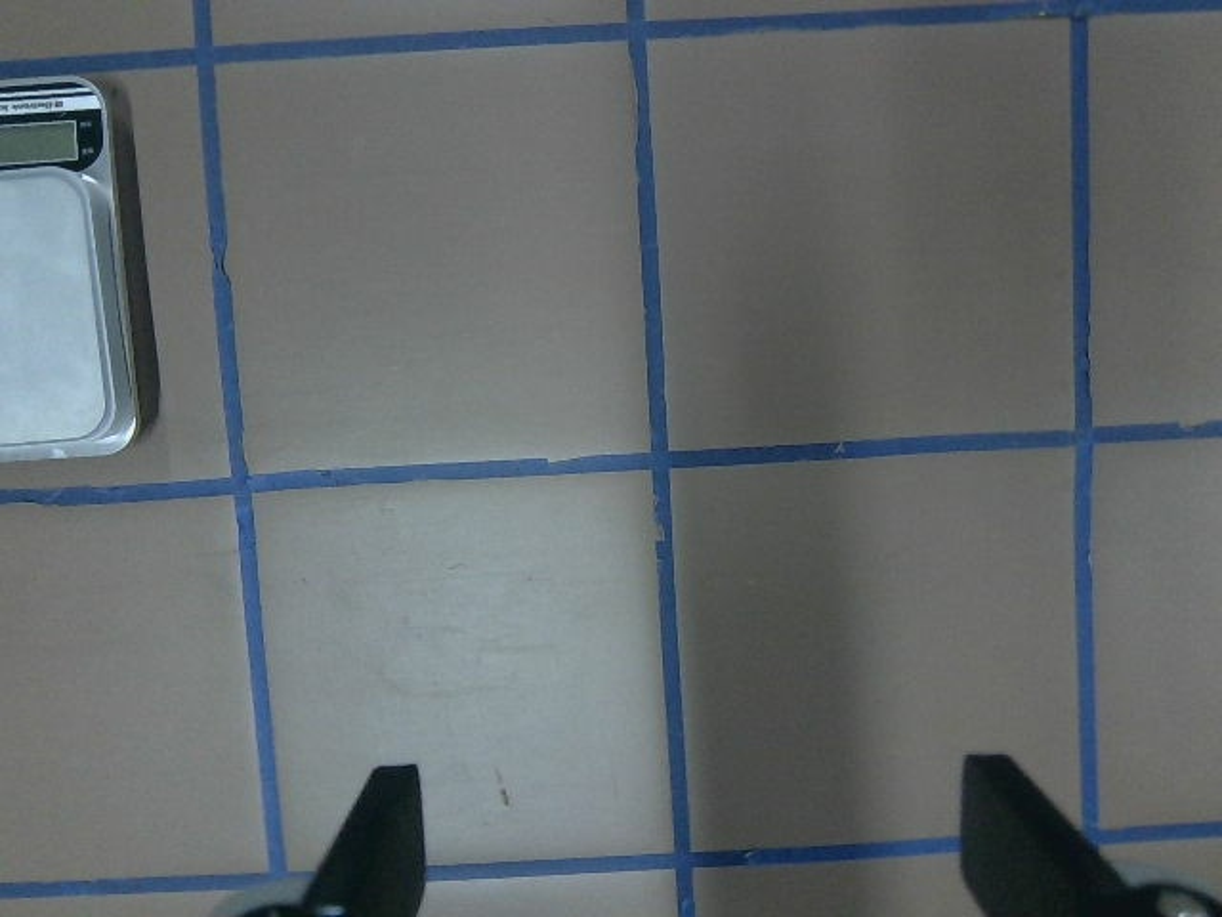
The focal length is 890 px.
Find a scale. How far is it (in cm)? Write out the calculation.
Pixel: (73, 285)
Edge pixels: (73, 77), (73, 455)
Apparent span = 455 - 77 = 378 px
Physical span ≈ 20.2 cm
Distance = focal length · physical span / apparent span = 890 · 20.2 / 378 = 47.6 cm
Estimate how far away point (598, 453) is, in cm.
50.6
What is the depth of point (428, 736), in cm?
51.9
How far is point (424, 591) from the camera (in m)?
0.51
